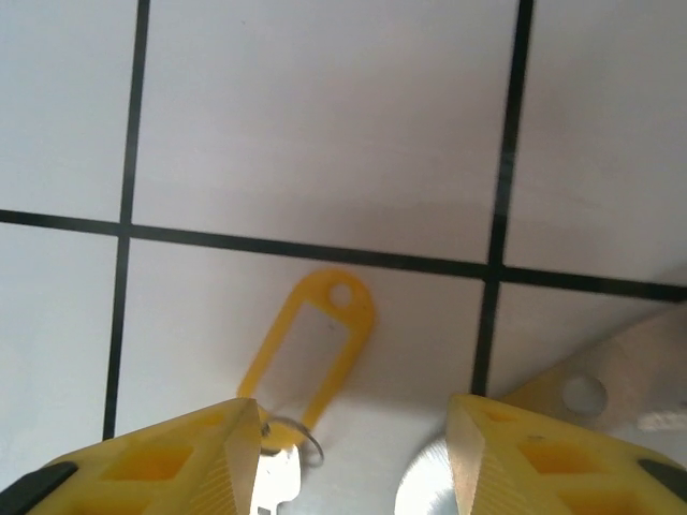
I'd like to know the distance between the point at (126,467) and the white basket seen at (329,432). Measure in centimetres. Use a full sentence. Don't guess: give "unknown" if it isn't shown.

unknown

Find the yellow plastic key tag. Give the pixel, then the depth in centimetres. Don't guess: give "unknown" if it isn't shown.

(312,343), 10.9 centimetres

Where in the image do you see a silvery key, and how far from the camera (in centimetres)? Don't guess: give "unknown" if it isn't shown.

(273,483), 11.0 centimetres

In this picture, how far from the camera is the point at (406,64)? Measure in centimetres. Use a full sentence.

The z-distance from the camera to the point at (406,64) is 10.3 centimetres.

Estimate the distance that separates the point at (419,329) and the point at (159,208). Measure in centimetres. Use a full sentence.

distance from the point at (419,329) to the point at (159,208) is roughly 7.7 centimetres

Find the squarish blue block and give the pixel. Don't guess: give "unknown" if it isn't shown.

unknown

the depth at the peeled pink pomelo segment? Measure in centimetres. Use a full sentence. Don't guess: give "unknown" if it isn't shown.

unknown

